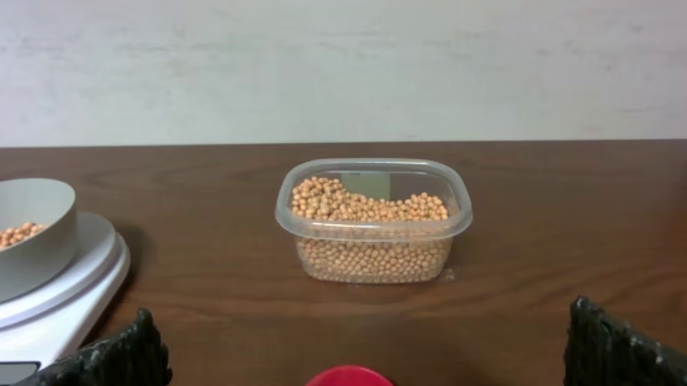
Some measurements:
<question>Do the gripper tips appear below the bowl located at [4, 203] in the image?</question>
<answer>Yes.</answer>
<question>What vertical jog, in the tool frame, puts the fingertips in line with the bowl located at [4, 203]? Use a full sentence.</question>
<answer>The up/down offset of the bowl located at [4, 203] from the tool axis, in the gripper's own frame, is 6.6 cm down.</answer>
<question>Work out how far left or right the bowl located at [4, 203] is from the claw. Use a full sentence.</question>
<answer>The left/right displacement of the bowl located at [4, 203] relative to the tool tip is 29.3 cm left.</answer>
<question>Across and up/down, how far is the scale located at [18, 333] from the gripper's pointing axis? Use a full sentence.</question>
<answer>The alignment correction needed for the scale located at [18, 333] in the gripper's own frame is 23.5 cm left and 12.5 cm down.</answer>
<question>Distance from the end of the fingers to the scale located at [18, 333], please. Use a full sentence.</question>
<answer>The straight-line distance between the gripper tips and the scale is 30.2 cm.</answer>
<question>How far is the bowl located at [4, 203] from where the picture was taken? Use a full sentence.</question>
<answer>The z-distance from the camera to the bowl located at [4, 203] is 33.4 cm.</answer>
